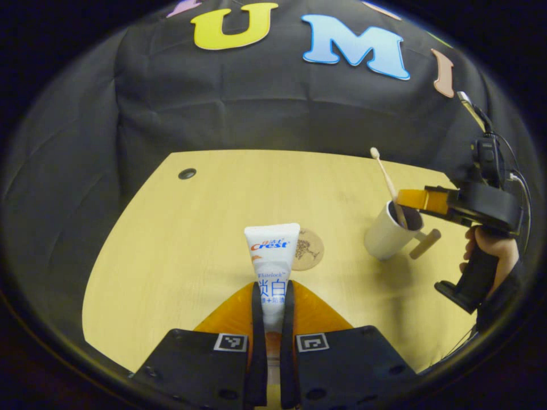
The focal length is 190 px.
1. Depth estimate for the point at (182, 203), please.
0.440 meters
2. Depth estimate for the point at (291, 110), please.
0.656 meters
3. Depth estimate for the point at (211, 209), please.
0.427 meters
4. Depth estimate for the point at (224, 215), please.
0.413 meters
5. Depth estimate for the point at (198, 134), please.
0.745 meters
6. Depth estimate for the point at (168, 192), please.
0.472 meters
